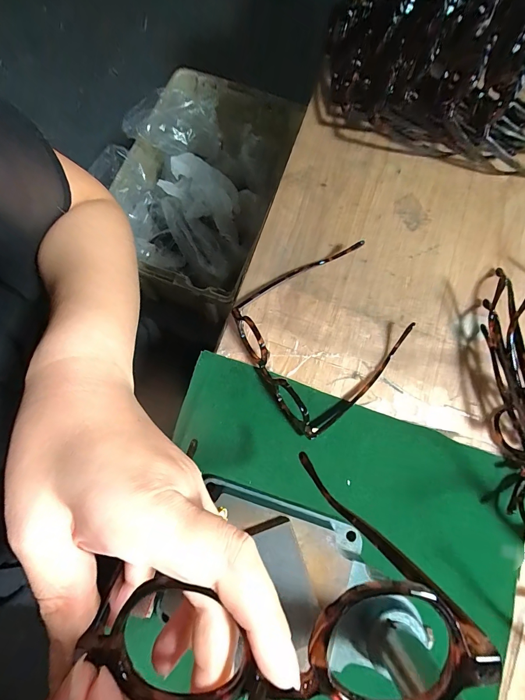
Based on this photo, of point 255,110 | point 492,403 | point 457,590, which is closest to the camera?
point 457,590

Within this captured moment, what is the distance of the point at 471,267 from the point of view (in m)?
0.352

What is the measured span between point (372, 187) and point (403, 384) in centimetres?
21.4

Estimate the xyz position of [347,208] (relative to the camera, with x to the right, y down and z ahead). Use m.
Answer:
(0.093, -0.154, 0.365)

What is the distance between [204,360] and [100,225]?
13.9 cm

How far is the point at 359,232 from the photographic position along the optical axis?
36.3 cm

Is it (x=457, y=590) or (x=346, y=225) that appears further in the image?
(x=346, y=225)

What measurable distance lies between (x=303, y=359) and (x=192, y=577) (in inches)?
9.49

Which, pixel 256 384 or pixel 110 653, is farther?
pixel 256 384

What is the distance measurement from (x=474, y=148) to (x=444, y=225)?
0.314 ft

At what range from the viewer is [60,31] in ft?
3.289

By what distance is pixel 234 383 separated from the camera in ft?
1.041

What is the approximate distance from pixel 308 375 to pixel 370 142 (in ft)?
0.899

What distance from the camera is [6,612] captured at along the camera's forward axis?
0.407m

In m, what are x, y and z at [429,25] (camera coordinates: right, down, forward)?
(0.176, -0.341, 0.352)

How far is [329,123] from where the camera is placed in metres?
0.392

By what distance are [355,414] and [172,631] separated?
22.7 cm

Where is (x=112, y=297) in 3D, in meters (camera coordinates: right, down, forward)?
(-0.087, -0.030, 0.194)

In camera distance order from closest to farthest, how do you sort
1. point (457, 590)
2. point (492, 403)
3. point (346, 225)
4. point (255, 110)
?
1. point (457, 590)
2. point (492, 403)
3. point (346, 225)
4. point (255, 110)

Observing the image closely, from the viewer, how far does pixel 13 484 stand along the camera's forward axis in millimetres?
119

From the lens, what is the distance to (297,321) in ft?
1.107

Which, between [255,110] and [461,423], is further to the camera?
[255,110]

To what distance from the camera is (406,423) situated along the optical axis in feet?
1.034
